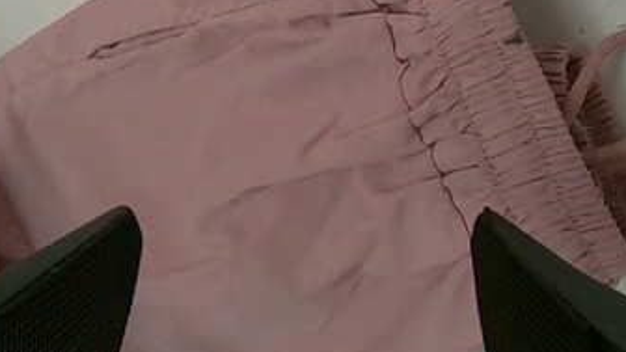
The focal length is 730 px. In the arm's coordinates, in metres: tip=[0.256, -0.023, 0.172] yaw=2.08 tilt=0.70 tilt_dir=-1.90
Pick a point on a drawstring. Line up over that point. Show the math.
Drawstring: at (617, 155)
Spot straight below the gripper: (495, 66)
Gap right in the image ≈ 0.042 m
Gap up in the image ≈ -0.032 m
Image right, in the arm's axes = (cos(yaw), sin(yaw)) = (cos(2.08), sin(2.08)) = (-0.487, 0.873)
Image up, in the arm's axes = (-sin(yaw), cos(yaw)) = (-0.873, -0.487)
Move = gap right · image right + gap up · image up = 0.042 · (-0.487, 0.873) + (-0.032) · (-0.873, -0.487) = (0.007, 0.052) m
New position = tip + move = (0.256, -0.023) + (0.007, 0.052) = (0.263, 0.029) m
Length of the move = √(0.007² + 0.052²) = 0.052 m
Lined up before the move (within 0.02 m)? 0.052 ≥ 0.02, so no
